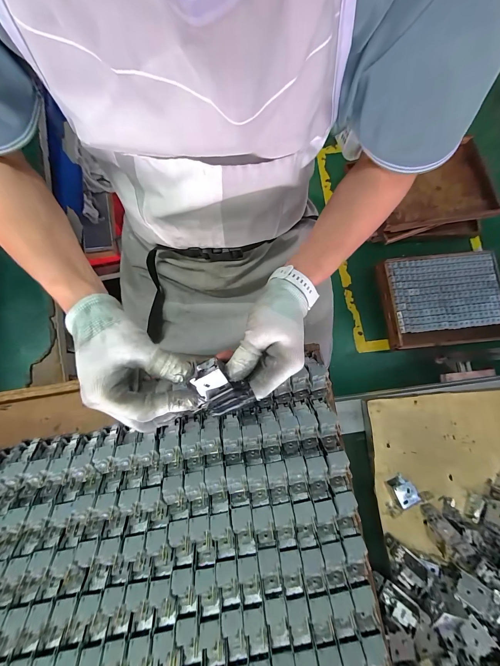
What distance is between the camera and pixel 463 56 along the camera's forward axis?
186 millimetres

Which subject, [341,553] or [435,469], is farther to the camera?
[435,469]

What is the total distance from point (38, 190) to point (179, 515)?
400 mm

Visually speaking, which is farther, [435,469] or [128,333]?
[435,469]

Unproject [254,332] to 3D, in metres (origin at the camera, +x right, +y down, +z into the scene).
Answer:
(0.004, -0.001, 0.245)

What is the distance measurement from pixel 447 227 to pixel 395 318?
52.7cm

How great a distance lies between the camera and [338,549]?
0.916 ft

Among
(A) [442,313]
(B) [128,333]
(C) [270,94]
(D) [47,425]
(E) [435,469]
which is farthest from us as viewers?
(A) [442,313]

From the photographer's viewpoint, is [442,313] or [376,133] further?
[442,313]

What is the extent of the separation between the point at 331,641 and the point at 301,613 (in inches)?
1.39

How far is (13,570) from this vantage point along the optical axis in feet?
0.852

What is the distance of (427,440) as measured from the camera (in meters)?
0.384

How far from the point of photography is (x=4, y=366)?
35.3 centimetres

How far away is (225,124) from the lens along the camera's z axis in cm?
19.2

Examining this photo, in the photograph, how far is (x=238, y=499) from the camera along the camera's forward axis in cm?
29.5

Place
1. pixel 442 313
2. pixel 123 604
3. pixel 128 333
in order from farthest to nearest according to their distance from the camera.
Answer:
1. pixel 442 313
2. pixel 123 604
3. pixel 128 333

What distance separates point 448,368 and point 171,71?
1299 mm

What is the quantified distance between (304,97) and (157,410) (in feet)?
0.900

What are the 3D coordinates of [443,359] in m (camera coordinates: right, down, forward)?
(0.842, 0.115, 1.095)

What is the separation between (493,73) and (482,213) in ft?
3.674

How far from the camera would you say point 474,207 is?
1032mm

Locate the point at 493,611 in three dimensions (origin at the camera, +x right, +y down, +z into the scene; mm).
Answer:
(305, 348, 315)

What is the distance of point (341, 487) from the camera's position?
30.8 centimetres
